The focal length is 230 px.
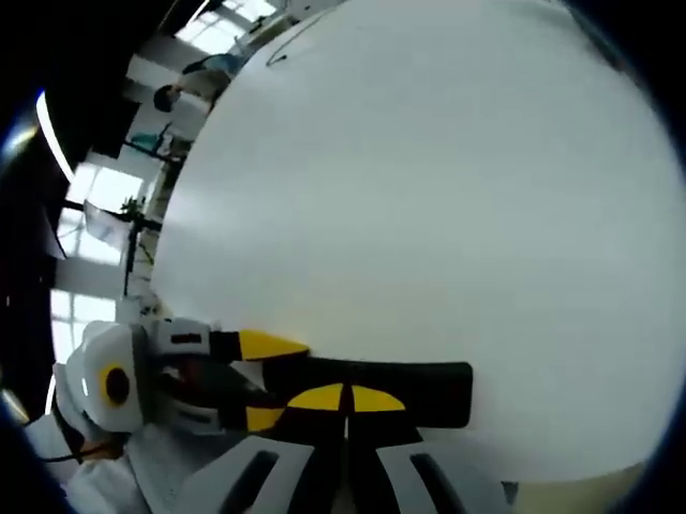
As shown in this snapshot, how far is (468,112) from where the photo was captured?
12.6cm

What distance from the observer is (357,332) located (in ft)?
0.504

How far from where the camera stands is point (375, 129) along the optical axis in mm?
171

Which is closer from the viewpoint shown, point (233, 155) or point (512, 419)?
point (512, 419)

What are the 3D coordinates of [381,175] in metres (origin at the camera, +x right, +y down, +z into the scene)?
(0.028, -0.077, 0.162)

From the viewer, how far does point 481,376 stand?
0.345ft

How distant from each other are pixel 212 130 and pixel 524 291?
0.765 m

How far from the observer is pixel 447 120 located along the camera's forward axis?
13.6 centimetres

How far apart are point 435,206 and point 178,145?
2.378 metres

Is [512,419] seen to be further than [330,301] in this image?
No

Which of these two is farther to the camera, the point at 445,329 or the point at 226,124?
the point at 226,124

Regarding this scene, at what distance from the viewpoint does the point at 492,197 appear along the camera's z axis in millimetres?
116

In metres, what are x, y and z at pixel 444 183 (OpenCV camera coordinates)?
(0.067, -0.062, 0.134)

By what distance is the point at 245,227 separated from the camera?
25.0 centimetres

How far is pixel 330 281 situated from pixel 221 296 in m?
0.173

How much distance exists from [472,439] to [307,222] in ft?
0.691

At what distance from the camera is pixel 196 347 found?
4.22 inches

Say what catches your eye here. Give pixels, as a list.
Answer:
- remote (429, 391)
